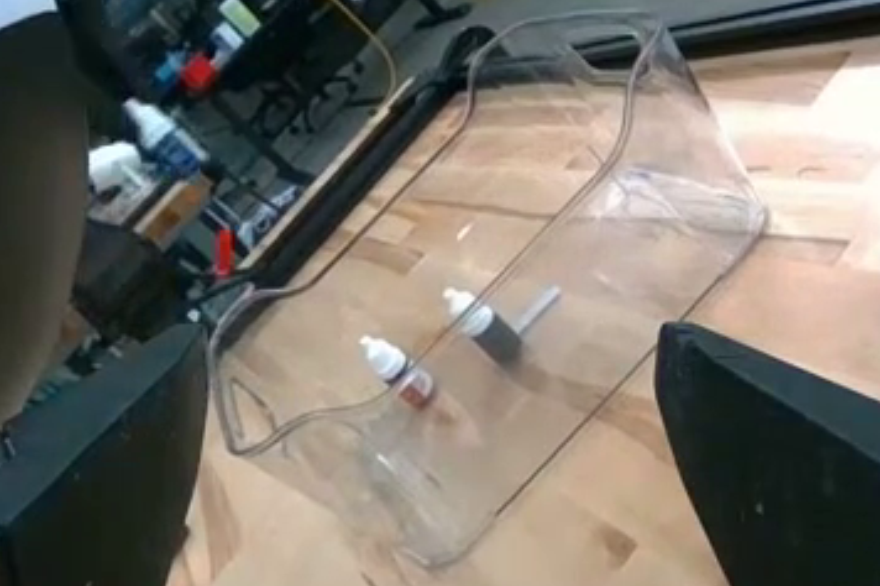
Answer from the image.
Operator: How far forward is the white cap @ <386, 359>, measured from the fingertips along where the gripper points in inches?
Robot: 11.7 inches
Operator: side-to-side offset of the white cap @ <386, 359> from fingertips
Measure in inches.
Robot: left: 0.2 inches
